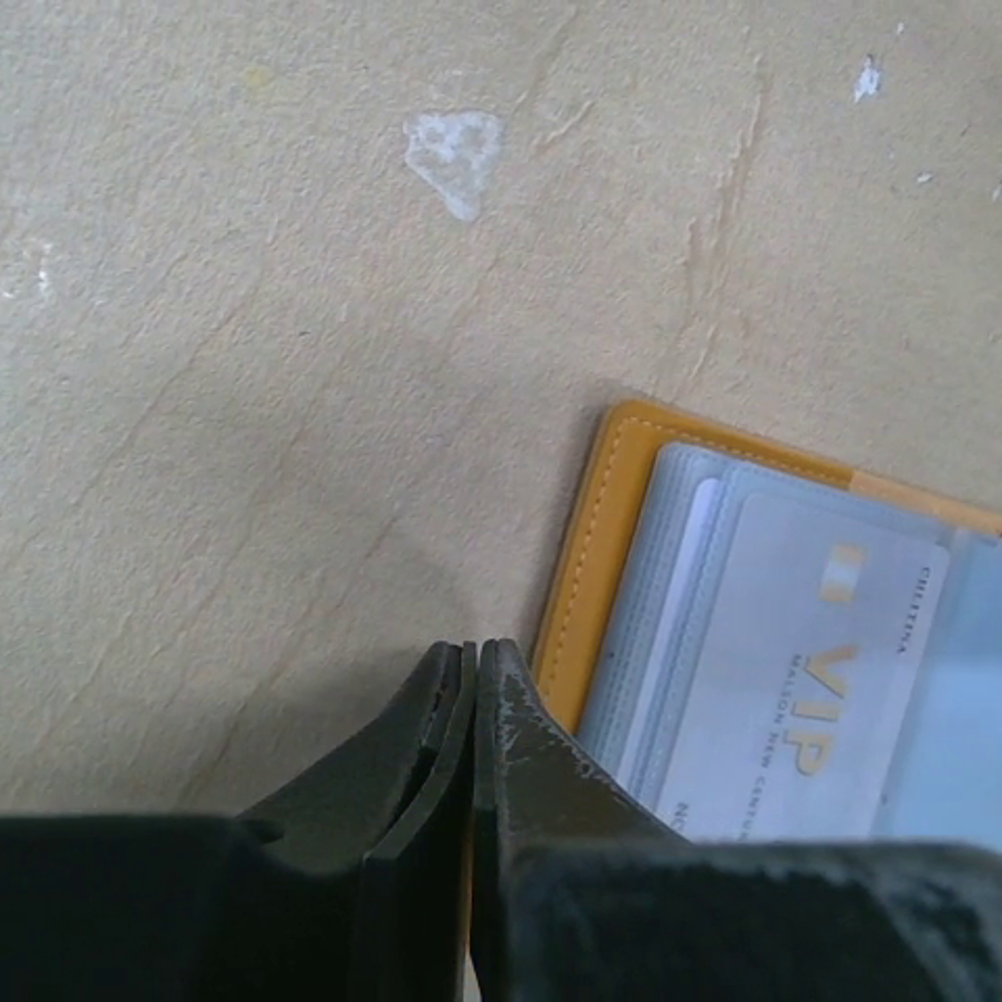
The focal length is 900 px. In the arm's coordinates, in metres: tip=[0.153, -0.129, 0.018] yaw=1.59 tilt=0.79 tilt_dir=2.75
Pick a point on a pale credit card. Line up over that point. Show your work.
Pale credit card: at (827, 593)
Spot straight below the gripper: (458, 645)
Gap right in the picture ≈ 0.066 m
Gap up in the picture ≈ 0.007 m
Picture right, in the arm's axes = (cos(yaw), sin(yaw)) = (cos(1.59), sin(1.59)) = (-0.019, 1.000)
Picture up, in the arm's axes = (-sin(yaw), cos(yaw)) = (-1.000, -0.019)
Move = gap right * picture right + gap up * picture up = 0.066 * (-0.019, 1.000) + 0.007 * (-1.000, -0.019) = (-0.008, 0.066) m
New position = tip + move = (0.153, -0.129) + (-0.008, 0.066) = (0.145, -0.063) m
Distance to move = sqrt((-0.008)^2 + 0.066^2) = 0.066 m
Already lined up (within 0.02 m)? 0.066 >= 0.02, so no
